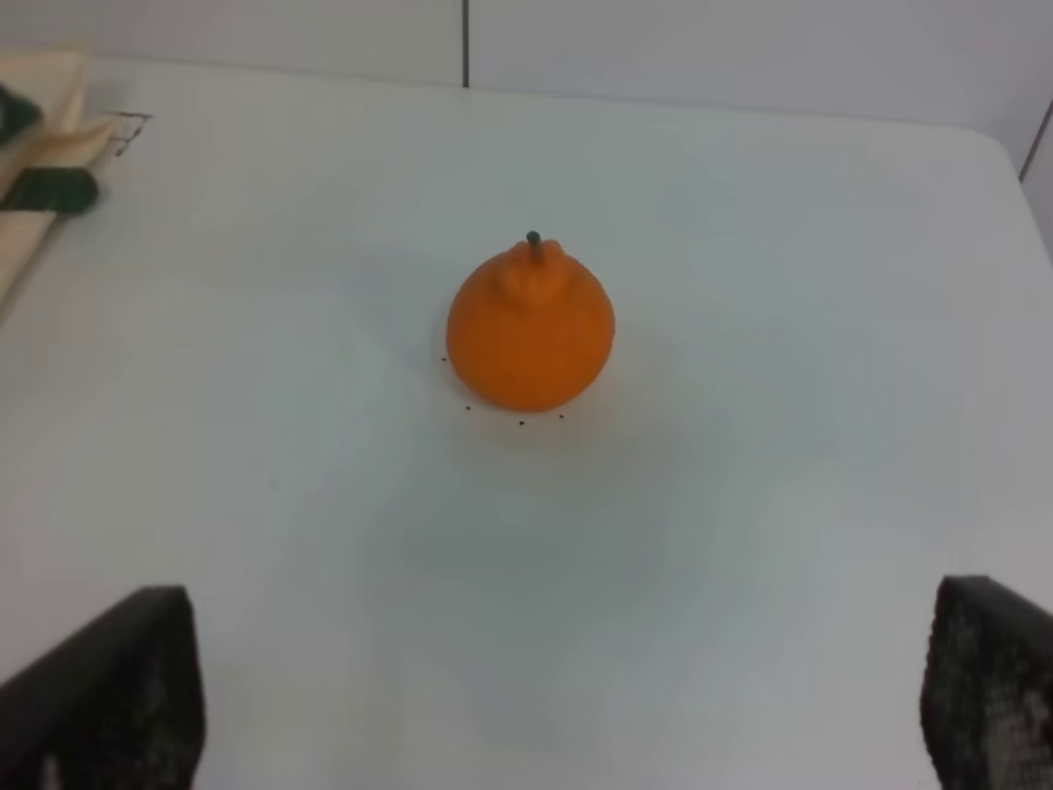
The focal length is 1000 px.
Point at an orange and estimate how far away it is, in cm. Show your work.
Pixel: (530, 329)
Edges: (472, 397), (584, 267)
Apparent span = √((584 - 472)² + (397 - 267)²) = 172 px
Physical span ≈ 8.3 cm
Depth = focal length · physical span / apparent span = 1000 · 8.3 / 172 = 48.3 cm
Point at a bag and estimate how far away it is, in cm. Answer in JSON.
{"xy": [41, 130], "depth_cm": 61.2}
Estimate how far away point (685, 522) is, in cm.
46.3
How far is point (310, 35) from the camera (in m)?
0.707
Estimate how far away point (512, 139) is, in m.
0.678
